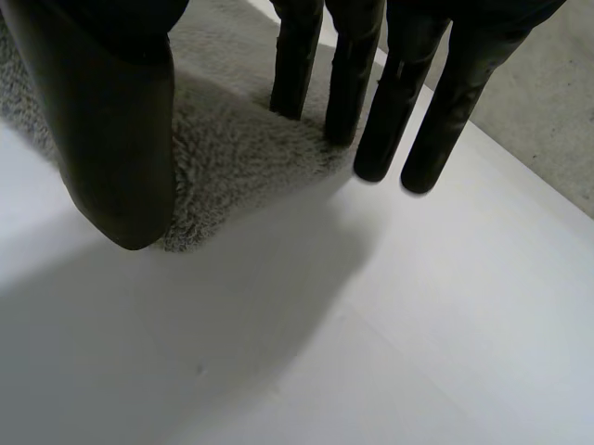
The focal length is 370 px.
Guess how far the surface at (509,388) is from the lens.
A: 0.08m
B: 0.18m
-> B
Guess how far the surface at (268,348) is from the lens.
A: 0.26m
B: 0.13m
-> B
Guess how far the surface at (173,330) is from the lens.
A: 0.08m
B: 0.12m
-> B
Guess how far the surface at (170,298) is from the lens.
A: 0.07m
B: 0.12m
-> B
